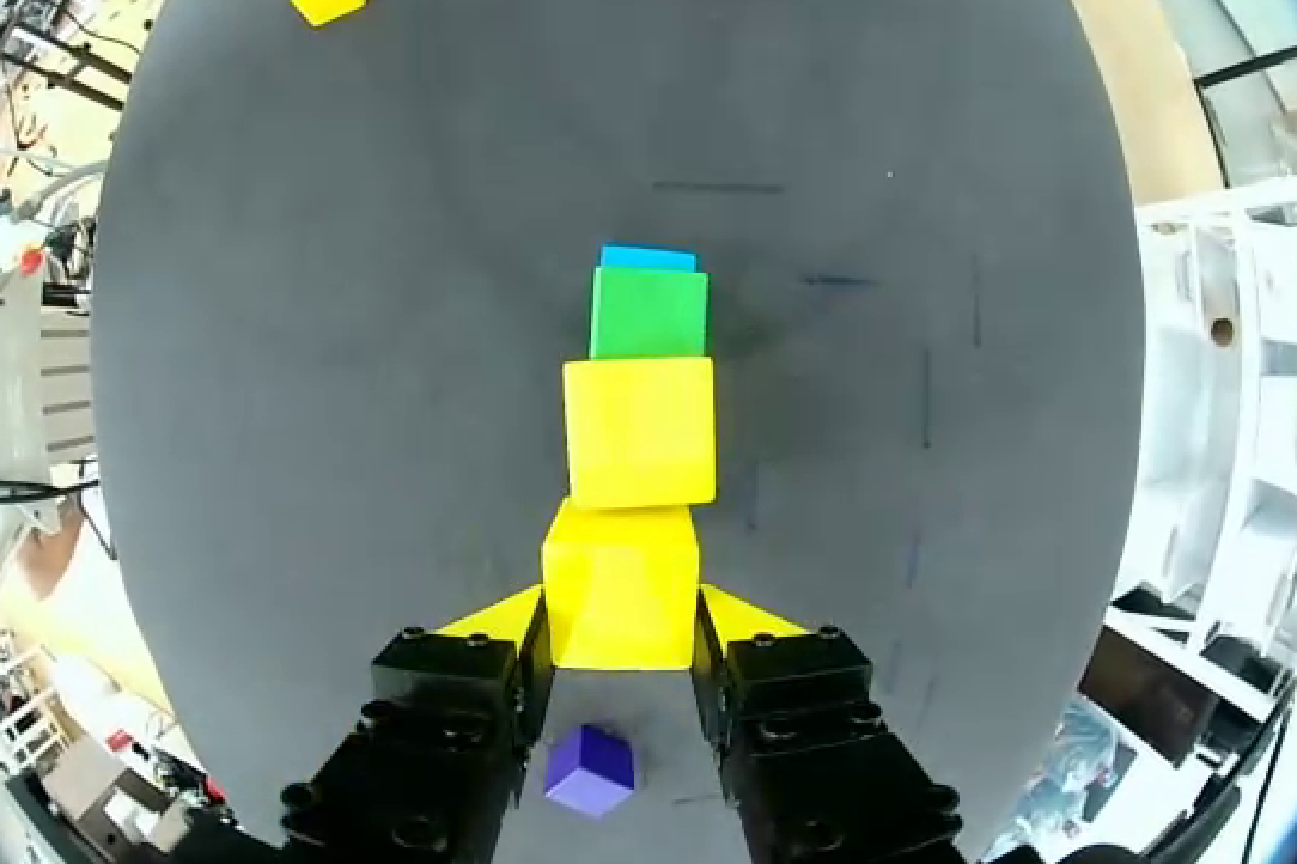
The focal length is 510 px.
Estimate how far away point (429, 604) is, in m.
0.193
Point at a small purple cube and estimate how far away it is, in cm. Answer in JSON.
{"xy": [589, 771], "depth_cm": 17.4}
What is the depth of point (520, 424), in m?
0.187
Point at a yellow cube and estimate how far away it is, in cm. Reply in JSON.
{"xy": [637, 412], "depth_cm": 9.8}
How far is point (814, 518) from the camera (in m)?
0.197
